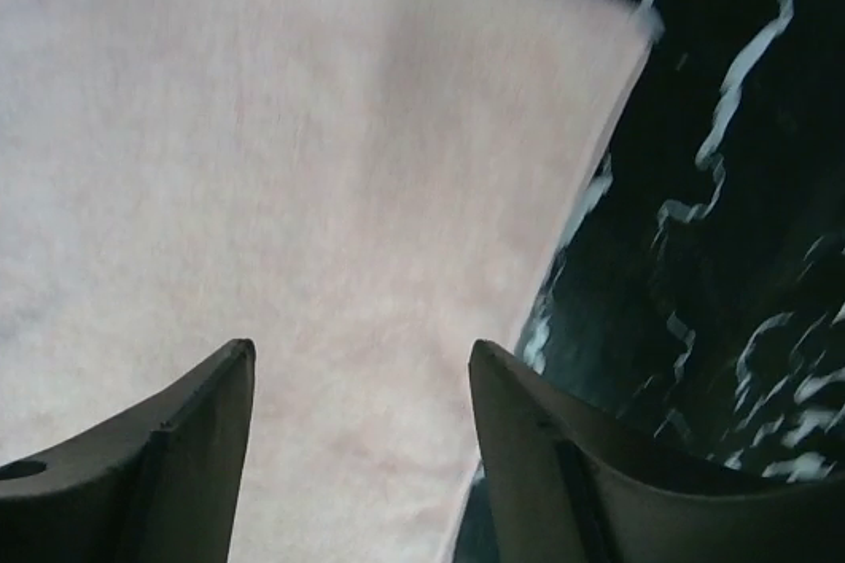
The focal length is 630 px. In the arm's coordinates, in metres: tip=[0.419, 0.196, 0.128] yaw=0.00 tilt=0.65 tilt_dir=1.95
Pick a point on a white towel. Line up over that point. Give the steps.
White towel: pixel (214, 120)
Spot straight below the gripper: (439, 250)
Offset right in the picture ≈ -0.094 m
Offset up in the picture ≈ 0.052 m
Picture right, in the arm's axes = (cos(yaw), sin(yaw)) = (cos(0.00), sin(0.00)) = (1.000, 0.000)
Picture up, in the arm's axes = (-sin(yaw), cos(yaw)) = (0.000, 1.000)
Move = offset right × picture right + offset up × picture up = -0.094 × (1.000, 0.000) + 0.052 × (0.000, 1.000) = (-0.094, 0.052) m
Goal = tip + move = (0.419, 0.196) + (-0.094, 0.052) = (0.325, 0.248) m
Distance to move = √((-0.094)² + 0.052²) = 0.107 m
Lined up before the move (within 0.02 m)? 0.107 ≥ 0.02, so no
